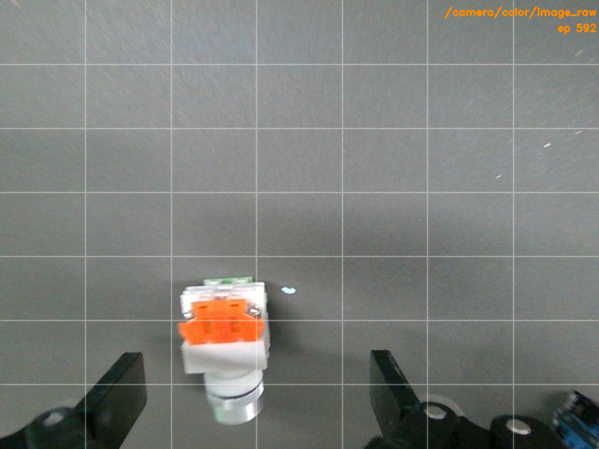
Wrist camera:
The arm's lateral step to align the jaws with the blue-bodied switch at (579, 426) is 16 cm right.
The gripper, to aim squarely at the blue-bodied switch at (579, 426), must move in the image down.
